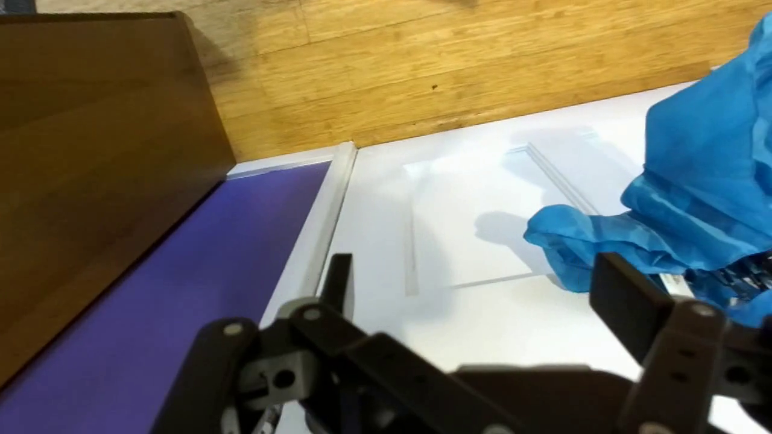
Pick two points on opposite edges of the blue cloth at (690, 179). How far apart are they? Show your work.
Physical span ≈ 13.8 cm
Edge pixels: (646, 123), (750, 254)
Span in the image = √((750 − 646)² + (254 − 123)²) = 167 px
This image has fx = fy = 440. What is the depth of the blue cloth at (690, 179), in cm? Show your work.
Distance from the camera = focal length × physical span / span in the image = 440 × 13.8 / 167 = 36.4 cm
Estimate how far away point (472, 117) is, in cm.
126.1
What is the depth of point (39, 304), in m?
0.607
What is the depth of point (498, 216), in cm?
74.2
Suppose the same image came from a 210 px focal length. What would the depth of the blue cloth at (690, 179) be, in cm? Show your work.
Distance from the camera = focal length × physical span / span in the image = 210 × 13.8 / 167 = 17.4 cm
